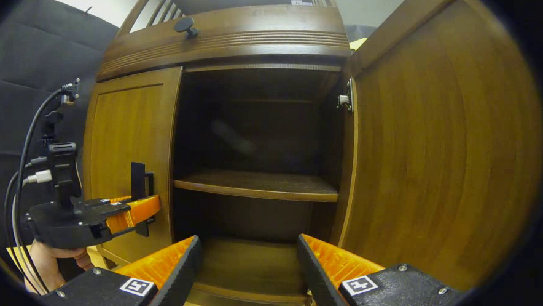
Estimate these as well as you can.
* **distance from camera to point (346, 135):** 28 centimetres
* **point (203, 29) camera depth:** 30 centimetres
* **distance camera to point (400, 189):** 15 centimetres
* **proximity winner point (381, 257) vs point (128, 53):** point (381, 257)
* **measured depth of point (89, 171):** 32 centimetres
